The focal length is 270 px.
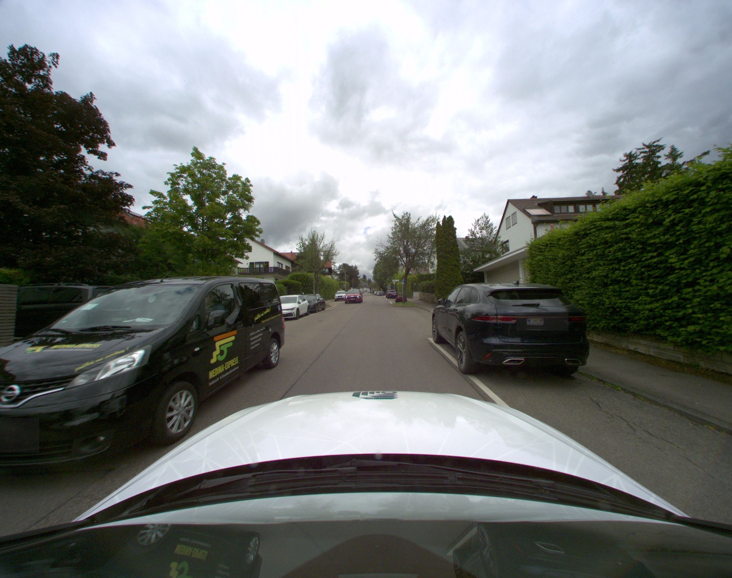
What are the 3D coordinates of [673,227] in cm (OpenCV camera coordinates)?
(493, -97, 446)

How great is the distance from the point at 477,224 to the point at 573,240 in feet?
57.7

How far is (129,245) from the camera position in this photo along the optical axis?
44.9 feet

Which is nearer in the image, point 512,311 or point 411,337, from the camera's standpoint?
point 512,311

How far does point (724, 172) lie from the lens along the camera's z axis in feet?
12.2

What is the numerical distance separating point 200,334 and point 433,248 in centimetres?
2419

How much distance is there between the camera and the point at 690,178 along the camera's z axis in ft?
13.5

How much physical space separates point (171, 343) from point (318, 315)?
560 inches

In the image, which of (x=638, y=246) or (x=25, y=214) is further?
(x=25, y=214)

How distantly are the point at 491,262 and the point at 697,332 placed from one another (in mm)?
15475

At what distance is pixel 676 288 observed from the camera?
4.59 meters

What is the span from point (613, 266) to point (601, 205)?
1312 mm

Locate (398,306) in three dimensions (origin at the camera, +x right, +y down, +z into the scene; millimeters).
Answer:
(2565, 1732, 25536)

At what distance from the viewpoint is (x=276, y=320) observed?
5744 millimetres

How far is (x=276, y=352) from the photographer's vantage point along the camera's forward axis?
19.8 ft

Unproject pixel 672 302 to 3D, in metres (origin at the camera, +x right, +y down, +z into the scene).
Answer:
(5.12, 0.26, 4.66)

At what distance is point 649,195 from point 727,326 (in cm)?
238

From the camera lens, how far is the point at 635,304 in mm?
5121

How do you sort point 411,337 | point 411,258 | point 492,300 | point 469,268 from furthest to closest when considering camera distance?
1. point 411,258
2. point 469,268
3. point 411,337
4. point 492,300

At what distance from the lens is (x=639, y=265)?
518 cm

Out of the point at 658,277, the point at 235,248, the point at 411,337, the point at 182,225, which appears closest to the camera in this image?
the point at 658,277

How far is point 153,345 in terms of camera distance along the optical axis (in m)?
3.12

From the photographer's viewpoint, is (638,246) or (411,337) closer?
(638,246)
